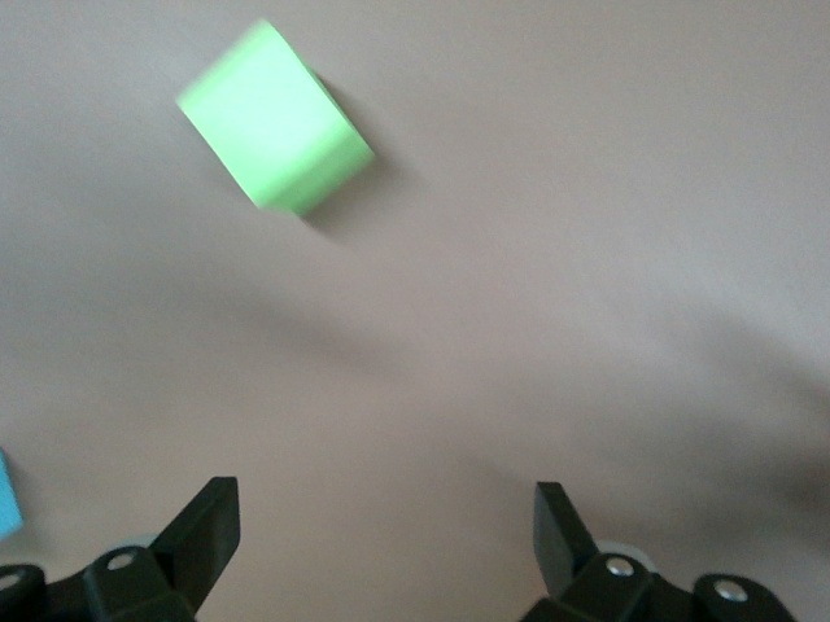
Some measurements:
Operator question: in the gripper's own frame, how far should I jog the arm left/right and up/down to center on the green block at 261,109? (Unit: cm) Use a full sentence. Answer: The in-plane displacement from the gripper axis to the green block at 261,109 amounts to 6.5 cm to the left and 15.4 cm up.
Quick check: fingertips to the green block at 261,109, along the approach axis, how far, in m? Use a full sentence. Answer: In the gripper's forward direction, the gap from the tips to the green block at 261,109 measures 0.089 m.
